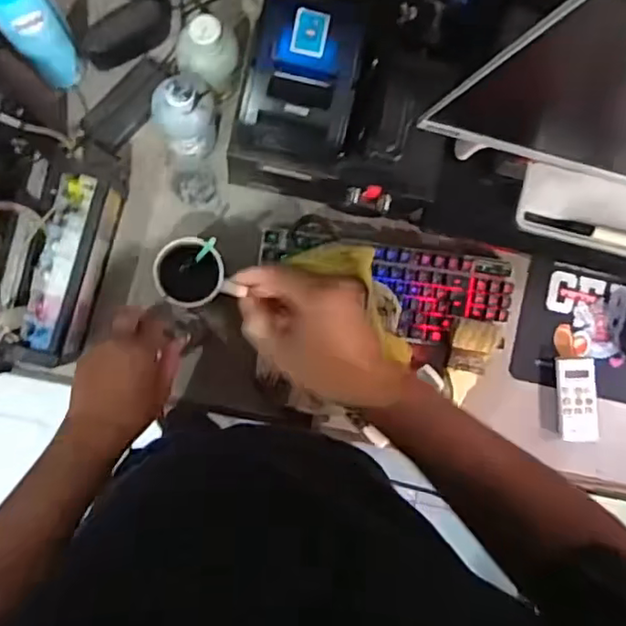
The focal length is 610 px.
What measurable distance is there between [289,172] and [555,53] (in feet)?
1.262

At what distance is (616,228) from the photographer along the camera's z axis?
0.744m

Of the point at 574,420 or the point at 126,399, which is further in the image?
the point at 574,420

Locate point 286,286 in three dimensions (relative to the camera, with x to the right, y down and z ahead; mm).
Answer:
(-21, -21, 497)

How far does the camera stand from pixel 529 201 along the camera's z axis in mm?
733

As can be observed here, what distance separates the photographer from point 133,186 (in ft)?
2.640

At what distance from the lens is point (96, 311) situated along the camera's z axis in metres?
0.798

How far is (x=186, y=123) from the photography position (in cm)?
69.1

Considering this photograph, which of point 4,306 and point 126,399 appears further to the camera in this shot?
point 4,306

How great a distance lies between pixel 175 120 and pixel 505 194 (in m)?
0.435

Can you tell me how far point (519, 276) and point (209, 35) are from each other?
52.1cm

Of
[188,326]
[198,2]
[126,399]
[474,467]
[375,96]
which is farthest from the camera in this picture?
[198,2]

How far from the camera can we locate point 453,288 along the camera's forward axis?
33.12 inches

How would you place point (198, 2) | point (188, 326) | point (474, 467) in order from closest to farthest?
1. point (474, 467)
2. point (188, 326)
3. point (198, 2)

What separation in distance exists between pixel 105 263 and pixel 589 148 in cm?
67.2

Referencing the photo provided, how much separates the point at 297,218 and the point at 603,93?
435 mm

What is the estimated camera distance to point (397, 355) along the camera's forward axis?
74.4cm

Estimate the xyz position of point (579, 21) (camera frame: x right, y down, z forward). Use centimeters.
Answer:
(33.4, -36.5, 76.4)

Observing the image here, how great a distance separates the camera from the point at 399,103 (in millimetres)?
670

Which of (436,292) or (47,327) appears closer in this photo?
(47,327)

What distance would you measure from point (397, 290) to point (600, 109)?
36.1cm

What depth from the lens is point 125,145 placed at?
2.655 feet

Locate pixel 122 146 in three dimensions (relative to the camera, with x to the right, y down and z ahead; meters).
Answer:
(-0.255, -0.224, 0.806)
